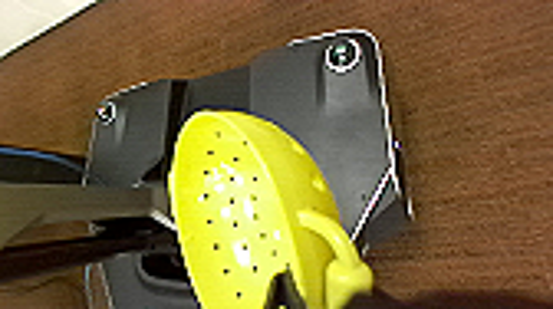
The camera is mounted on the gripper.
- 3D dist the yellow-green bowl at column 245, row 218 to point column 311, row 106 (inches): 12.5
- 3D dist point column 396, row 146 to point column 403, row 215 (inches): 4.6
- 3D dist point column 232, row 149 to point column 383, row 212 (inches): 11.7
